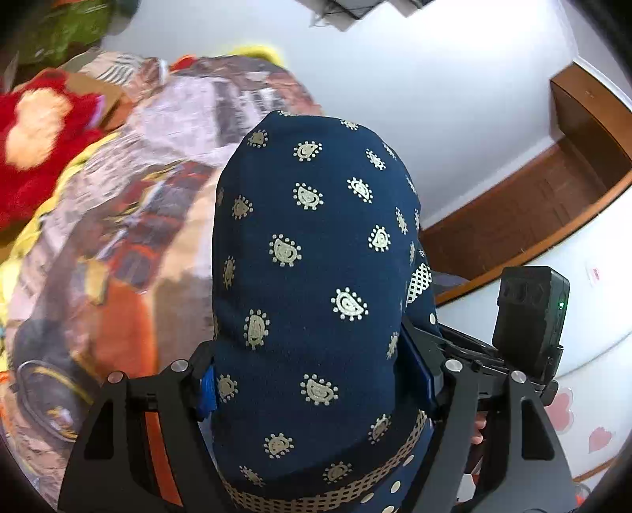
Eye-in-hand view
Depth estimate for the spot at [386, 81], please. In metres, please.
~1.135 m
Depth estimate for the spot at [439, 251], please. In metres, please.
~2.133 m
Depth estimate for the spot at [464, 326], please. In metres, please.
~1.244 m
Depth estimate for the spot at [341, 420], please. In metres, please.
~0.068 m
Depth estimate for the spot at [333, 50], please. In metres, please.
~0.961 m
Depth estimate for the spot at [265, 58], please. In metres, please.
~0.951 m
